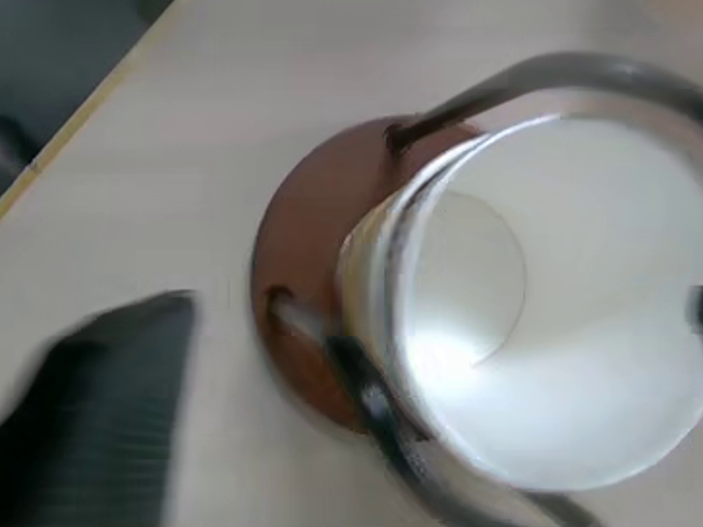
Work out whether the point at (649, 452) or the point at (412, 89) is the more distant one.
Answer: The point at (412, 89) is deeper.
Say the depth of the point at (394, 0).
Answer: The point at (394, 0) sits about 25.4 centimetres away.
Camera distance of the point at (292, 230)?
Answer: Depth: 24.1 centimetres.
How far is the point at (309, 172) from where the picture was taken?
Answer: About 24.3 centimetres.
Which is closer to where the photo was taken from, the point at (111, 373) or the point at (476, 444)?
Answer: Looks like the point at (111, 373).
Please give distance of the point at (649, 452) from the point at (394, 0).
Answer: Somewhere around 17.0 centimetres.
